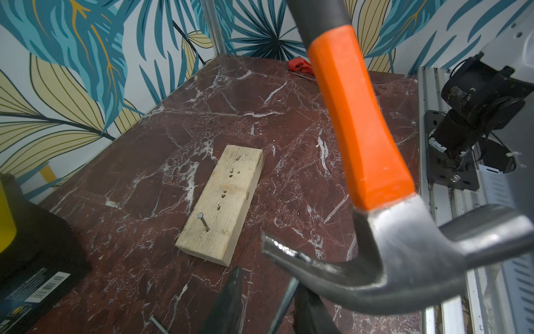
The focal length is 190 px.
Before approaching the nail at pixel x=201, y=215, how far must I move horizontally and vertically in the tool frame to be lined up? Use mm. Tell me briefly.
The gripper should go 88 mm left and 82 mm down.
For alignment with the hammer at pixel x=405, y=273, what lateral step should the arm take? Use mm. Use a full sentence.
Taken left-right from the claw, the hammer at pixel x=405, y=273 is located 52 mm right.
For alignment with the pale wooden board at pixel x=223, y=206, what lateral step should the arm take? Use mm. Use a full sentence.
Taken left-right from the claw, the pale wooden board at pixel x=223, y=206 is located 71 mm left.
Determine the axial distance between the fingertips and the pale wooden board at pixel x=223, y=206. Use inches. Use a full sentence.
The along-axis distance from the fingertips to the pale wooden board at pixel x=223, y=206 works out to 7.3 in.
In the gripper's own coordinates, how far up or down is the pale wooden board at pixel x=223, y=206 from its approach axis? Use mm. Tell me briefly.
Move the gripper 109 mm down.
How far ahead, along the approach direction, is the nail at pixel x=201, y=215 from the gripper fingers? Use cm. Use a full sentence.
The remaining forward travel before the fingers are even with the nail at pixel x=201, y=215 is 13.6 cm.
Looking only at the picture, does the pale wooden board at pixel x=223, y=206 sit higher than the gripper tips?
Yes.
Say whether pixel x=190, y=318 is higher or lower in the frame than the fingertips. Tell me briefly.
In the frame, pixel x=190, y=318 appears lower than the fingertips.
